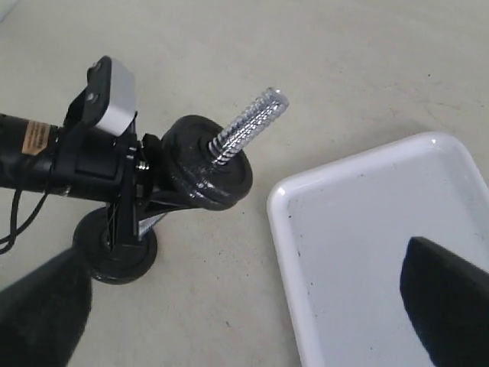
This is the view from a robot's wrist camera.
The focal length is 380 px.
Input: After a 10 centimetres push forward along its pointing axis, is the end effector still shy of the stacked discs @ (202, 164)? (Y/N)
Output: Y
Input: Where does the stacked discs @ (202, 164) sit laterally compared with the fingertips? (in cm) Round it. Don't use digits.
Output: Three centimetres to the left
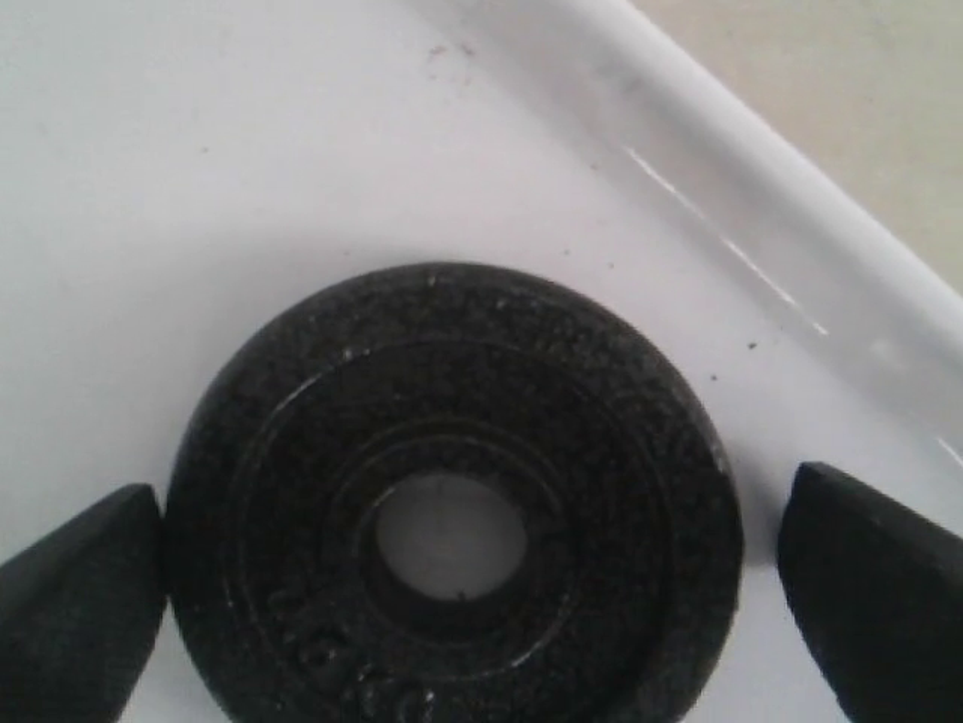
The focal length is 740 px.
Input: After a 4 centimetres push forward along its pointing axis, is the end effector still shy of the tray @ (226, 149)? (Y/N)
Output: N
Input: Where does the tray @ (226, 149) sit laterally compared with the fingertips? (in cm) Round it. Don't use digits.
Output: Four centimetres to the left
